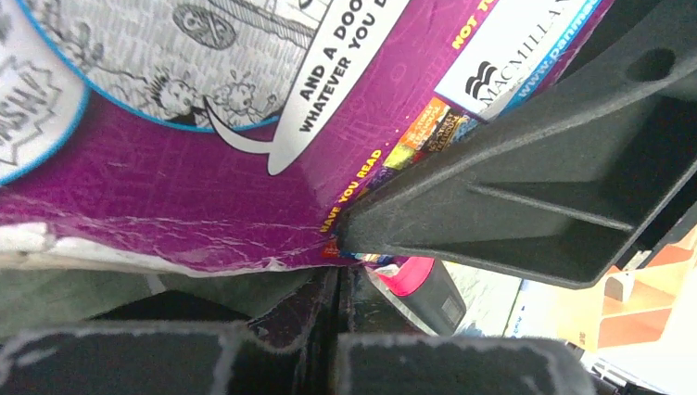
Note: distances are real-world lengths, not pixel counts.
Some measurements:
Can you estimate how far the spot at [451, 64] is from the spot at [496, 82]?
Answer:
1.2 cm
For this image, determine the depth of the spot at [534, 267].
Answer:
11.0 cm
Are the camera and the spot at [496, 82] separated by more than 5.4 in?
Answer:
No
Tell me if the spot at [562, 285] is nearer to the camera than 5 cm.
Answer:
No
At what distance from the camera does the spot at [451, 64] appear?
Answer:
8.5 cm
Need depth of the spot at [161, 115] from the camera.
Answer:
7.6 cm
